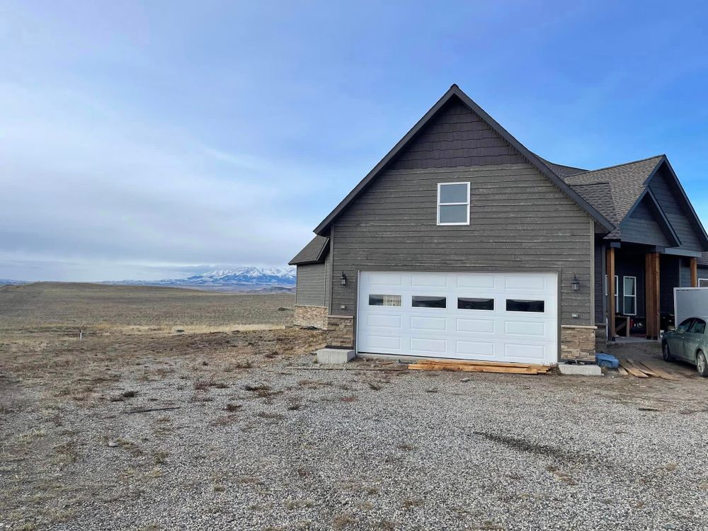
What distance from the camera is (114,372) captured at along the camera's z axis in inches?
454

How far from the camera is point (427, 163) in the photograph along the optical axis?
496 inches

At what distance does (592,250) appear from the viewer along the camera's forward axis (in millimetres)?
11156

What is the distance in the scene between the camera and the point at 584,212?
11.3 metres

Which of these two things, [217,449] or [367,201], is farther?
[367,201]

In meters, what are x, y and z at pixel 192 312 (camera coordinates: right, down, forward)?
(-14.84, 4.34, 41.47)

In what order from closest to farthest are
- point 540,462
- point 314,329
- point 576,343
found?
point 540,462 < point 576,343 < point 314,329

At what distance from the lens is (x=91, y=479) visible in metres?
4.92

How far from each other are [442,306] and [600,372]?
408cm

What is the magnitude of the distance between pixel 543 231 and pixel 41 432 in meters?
11.2

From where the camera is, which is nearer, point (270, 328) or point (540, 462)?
point (540, 462)

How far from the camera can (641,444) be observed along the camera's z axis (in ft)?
19.7

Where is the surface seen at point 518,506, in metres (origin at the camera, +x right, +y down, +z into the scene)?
(1.57, 2.30, 4.29)

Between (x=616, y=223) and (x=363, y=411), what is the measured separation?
10168 millimetres

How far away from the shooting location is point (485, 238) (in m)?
12.0

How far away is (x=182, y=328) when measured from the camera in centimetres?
2511

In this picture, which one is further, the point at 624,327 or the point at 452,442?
the point at 624,327

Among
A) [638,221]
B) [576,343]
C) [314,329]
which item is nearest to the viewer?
[576,343]

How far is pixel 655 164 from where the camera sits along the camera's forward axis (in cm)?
1739

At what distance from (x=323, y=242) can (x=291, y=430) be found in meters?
17.8

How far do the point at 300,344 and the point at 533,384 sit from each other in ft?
30.0

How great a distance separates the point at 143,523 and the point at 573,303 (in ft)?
34.1

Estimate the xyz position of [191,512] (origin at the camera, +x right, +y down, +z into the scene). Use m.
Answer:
(-1.50, 2.29, 4.16)
